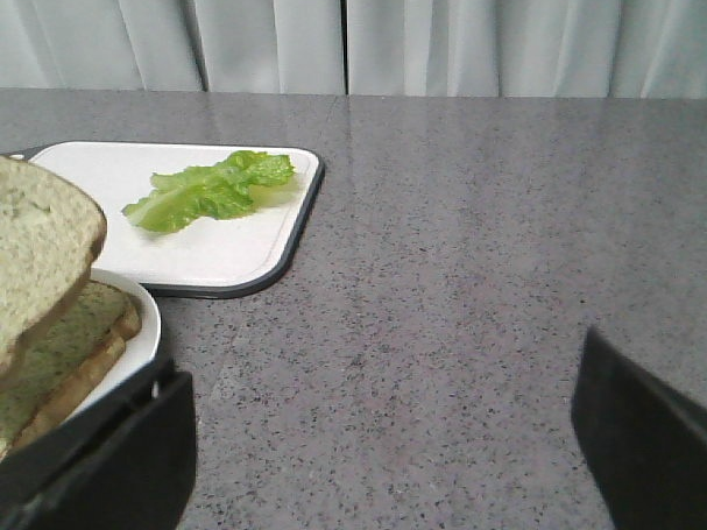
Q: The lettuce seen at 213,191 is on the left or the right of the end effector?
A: Left
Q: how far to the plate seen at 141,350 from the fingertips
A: 28.6 cm
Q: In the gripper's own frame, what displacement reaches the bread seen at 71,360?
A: Left 17.2 cm, down 10.8 cm, forward 18.1 cm
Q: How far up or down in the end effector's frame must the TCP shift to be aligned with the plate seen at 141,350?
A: Down 12.2 cm
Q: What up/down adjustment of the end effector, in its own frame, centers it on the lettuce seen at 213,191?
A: Down 7.0 cm
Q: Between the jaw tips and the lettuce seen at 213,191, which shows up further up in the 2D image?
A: The lettuce seen at 213,191
